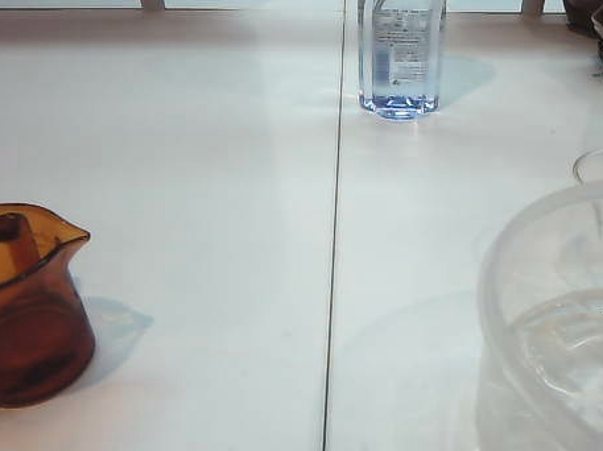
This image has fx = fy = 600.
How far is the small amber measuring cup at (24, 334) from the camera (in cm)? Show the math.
Actual size: about 8.0 cm
Endpoints: (24, 205), (24, 405)
Size in the image = 405 - 205 = 200 px
Depth = focal length * actual size / size in the image = 600 * 8.0 / 200 = 24.0 cm
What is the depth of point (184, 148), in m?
0.408
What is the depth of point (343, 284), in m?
0.302
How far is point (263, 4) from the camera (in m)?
0.656
